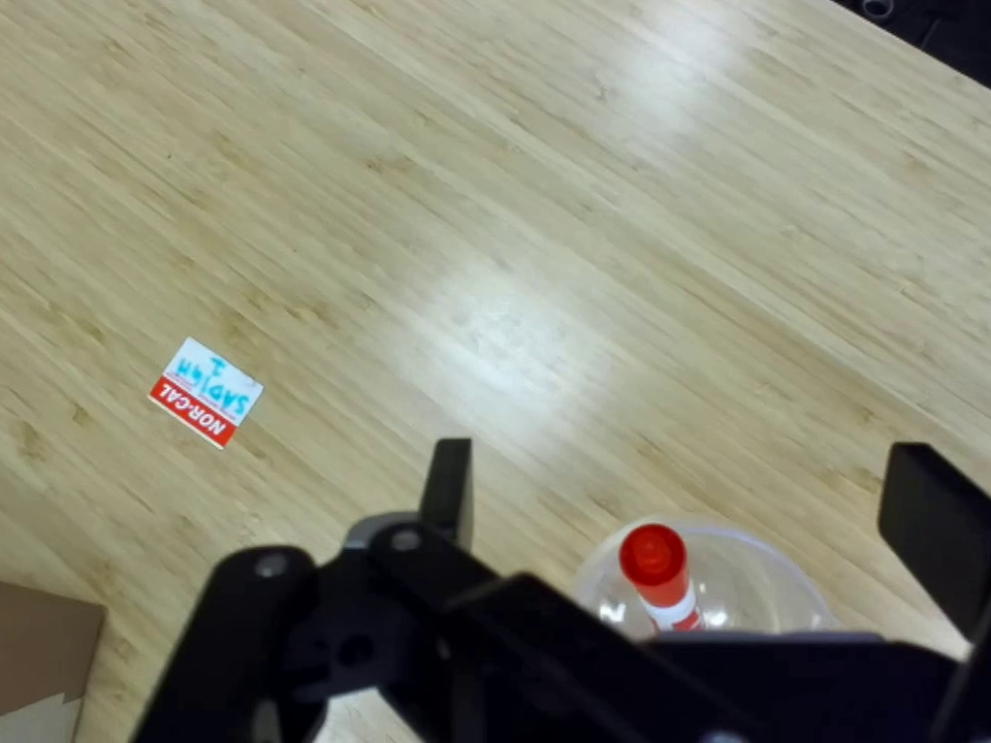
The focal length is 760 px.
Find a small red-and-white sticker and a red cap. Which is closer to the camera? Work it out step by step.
Small red-and-white sticker: at (203, 390), depth ≈ 38.4 cm
Red cap: at (652, 555), depth ≈ 20.3 cm
Depths: 20.3 < 38.4
Closer: red cap
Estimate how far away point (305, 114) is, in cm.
40.1
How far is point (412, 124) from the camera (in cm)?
39.3
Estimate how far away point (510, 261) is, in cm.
37.6
